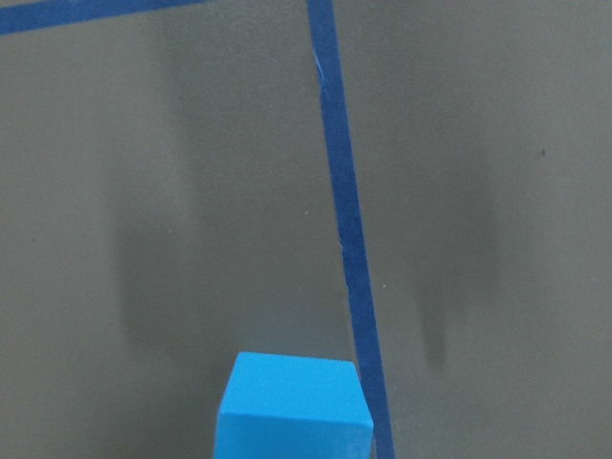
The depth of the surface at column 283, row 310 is 0.186 metres.
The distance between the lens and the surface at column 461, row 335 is 0.188 metres.
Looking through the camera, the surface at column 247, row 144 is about 0.180 metres away.
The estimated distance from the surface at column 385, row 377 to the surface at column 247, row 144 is 0.114 metres.
